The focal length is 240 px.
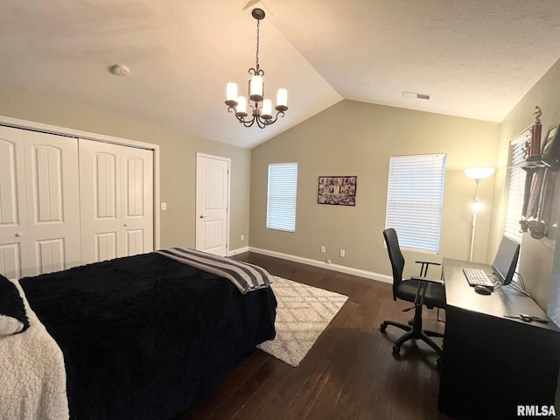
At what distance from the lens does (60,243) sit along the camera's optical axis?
115 inches

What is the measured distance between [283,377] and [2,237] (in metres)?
3.19

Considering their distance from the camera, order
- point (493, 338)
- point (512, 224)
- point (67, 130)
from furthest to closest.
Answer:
point (67, 130) > point (512, 224) > point (493, 338)

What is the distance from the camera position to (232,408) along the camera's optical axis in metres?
1.59

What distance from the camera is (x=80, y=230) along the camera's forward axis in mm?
3055

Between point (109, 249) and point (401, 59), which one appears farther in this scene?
point (109, 249)

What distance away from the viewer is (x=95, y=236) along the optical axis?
3.21 m

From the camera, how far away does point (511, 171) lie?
251 centimetres

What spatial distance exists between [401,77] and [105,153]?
3.68 meters

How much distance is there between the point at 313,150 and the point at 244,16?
102 inches

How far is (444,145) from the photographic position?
3.33m

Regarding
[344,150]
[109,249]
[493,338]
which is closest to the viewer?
[493,338]

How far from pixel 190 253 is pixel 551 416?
112 inches

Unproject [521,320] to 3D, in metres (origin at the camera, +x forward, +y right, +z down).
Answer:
(1.40, 1.40, 0.64)

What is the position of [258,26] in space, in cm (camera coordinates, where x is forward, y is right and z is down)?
(229, -20, -175)

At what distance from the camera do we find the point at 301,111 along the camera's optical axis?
4160 millimetres

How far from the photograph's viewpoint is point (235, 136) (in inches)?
181

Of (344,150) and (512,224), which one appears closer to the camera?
(512,224)

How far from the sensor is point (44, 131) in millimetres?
2727

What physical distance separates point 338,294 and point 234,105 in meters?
2.73

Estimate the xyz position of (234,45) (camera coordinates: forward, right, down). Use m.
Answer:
(2.49, -0.47, -1.71)

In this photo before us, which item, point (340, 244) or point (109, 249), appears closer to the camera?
point (109, 249)

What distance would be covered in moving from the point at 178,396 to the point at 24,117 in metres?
3.19
